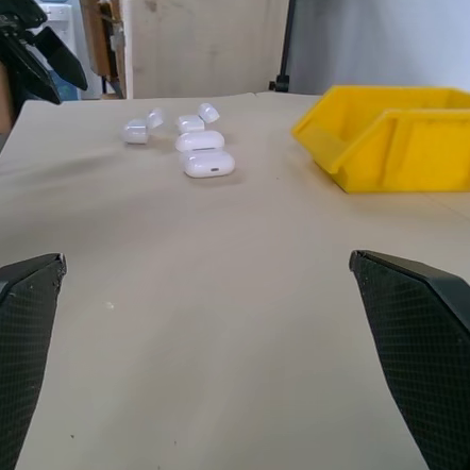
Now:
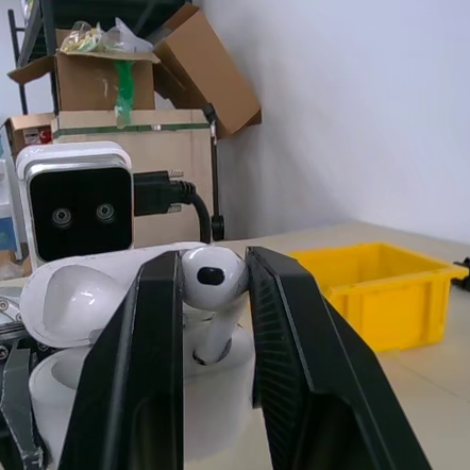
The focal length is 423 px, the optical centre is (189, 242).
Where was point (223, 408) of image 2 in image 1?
moved
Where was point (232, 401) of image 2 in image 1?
moved
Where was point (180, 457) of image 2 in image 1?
on the gripper
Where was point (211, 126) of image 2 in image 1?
out of view
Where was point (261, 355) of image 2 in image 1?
on the gripper
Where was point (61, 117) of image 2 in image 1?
out of view
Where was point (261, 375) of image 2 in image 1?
on the gripper
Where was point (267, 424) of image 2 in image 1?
on the gripper
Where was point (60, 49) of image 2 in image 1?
out of view
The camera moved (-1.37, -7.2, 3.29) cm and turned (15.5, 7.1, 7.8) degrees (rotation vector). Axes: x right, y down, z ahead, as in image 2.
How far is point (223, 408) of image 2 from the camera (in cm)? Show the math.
In image 1: it moved, so can't triangulate
Estimated depth ≈ 10.3 cm
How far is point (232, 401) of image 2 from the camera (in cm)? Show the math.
In image 1: it moved, so can't triangulate
Estimated depth ≈ 10.4 cm
